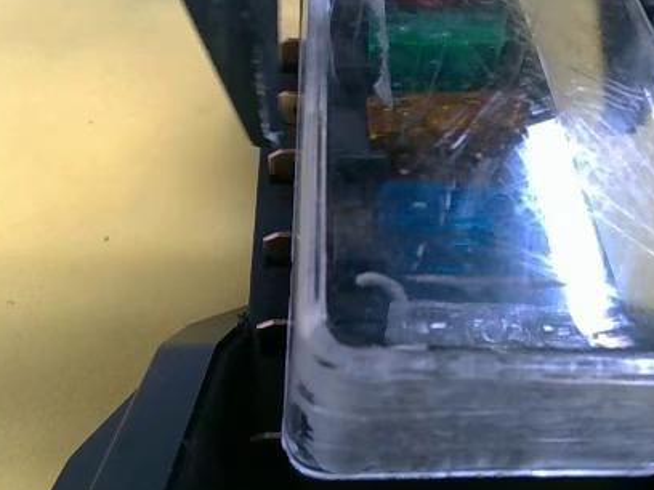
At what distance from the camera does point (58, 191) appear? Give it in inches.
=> 4.7 in
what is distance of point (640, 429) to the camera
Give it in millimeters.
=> 58 mm
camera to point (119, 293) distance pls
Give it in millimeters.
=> 105 mm
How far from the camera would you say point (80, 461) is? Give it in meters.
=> 0.062 m
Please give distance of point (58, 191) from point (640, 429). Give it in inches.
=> 4.1 in
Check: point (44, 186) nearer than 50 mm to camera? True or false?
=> false
